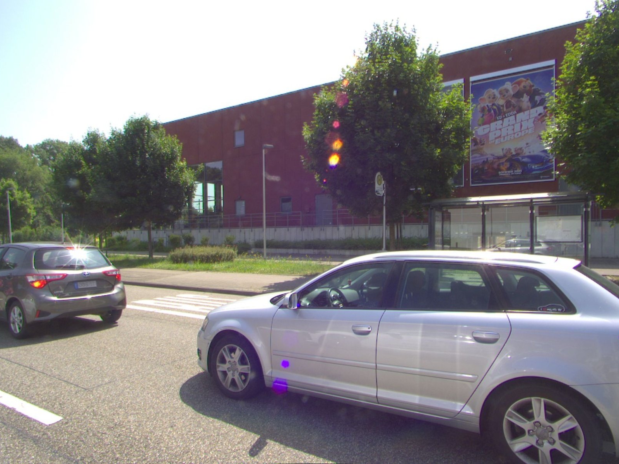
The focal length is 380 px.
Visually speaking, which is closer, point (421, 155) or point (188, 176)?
point (421, 155)

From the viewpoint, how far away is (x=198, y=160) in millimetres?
35751

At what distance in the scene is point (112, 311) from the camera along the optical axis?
7125mm

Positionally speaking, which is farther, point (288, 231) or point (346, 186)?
point (288, 231)

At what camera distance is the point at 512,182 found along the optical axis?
22.2 metres

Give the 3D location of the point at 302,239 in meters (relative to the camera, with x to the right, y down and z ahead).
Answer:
(-0.53, 0.52, 27.69)

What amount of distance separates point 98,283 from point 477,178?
21.9 m

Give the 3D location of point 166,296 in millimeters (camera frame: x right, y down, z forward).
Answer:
(-4063, 1761, 10755)

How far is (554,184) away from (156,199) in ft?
72.4

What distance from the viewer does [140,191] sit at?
2168 cm

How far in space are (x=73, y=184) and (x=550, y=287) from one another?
2706 cm

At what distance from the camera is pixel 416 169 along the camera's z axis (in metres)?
12.1

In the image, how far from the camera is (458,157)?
1227 centimetres

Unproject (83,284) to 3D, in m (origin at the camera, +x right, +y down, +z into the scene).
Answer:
(-3.85, 0.85, 6.43)

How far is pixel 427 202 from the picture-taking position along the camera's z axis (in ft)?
41.7

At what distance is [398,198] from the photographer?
49.4 feet

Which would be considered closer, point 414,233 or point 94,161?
point 414,233

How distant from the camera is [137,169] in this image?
20.7 metres

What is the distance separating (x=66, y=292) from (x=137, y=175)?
52.7ft

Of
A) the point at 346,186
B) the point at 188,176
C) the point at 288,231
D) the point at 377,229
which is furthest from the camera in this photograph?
the point at 288,231

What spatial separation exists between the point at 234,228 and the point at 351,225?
10.5 meters

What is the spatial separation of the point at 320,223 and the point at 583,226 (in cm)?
1909

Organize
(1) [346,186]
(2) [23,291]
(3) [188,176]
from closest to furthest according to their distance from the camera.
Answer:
(2) [23,291] < (1) [346,186] < (3) [188,176]
